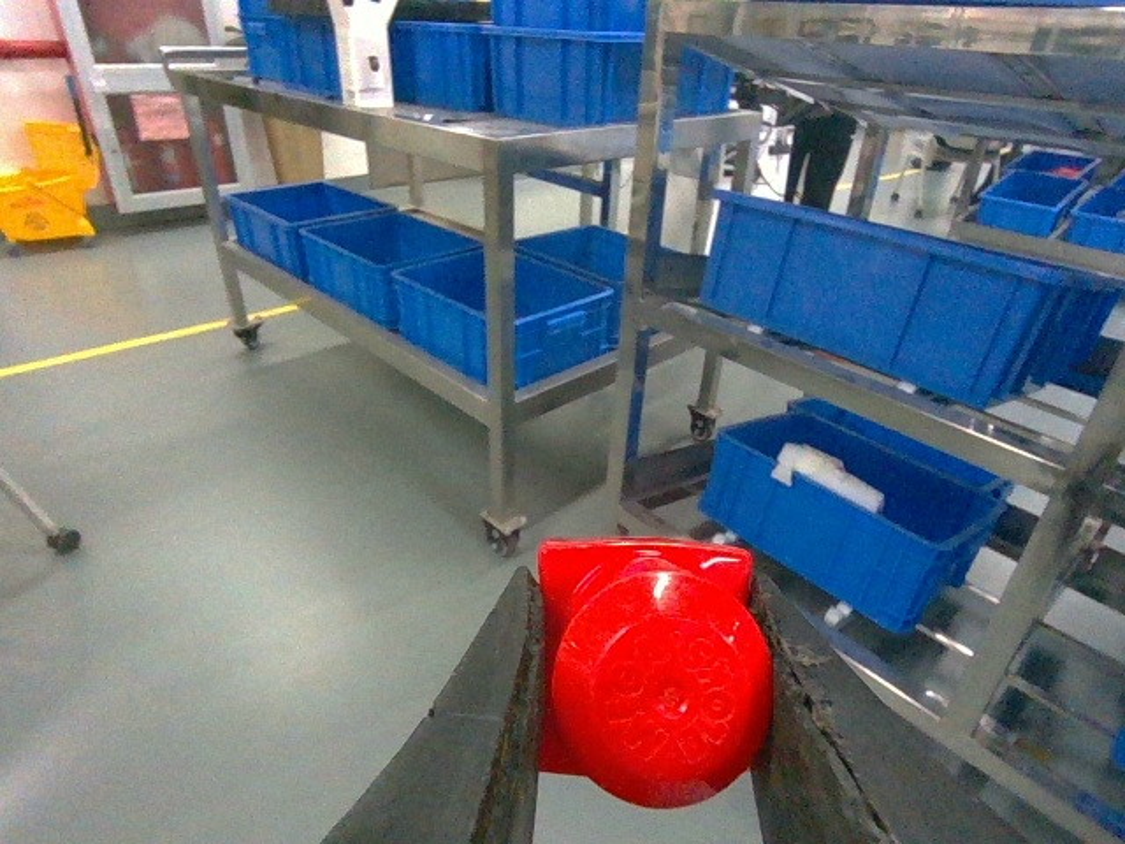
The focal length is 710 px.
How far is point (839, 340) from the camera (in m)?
0.958
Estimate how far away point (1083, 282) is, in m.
0.827
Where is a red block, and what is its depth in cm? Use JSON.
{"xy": [654, 676], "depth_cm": 7.7}
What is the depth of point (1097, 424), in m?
0.710
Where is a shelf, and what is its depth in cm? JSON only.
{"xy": [501, 264], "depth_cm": 124.8}
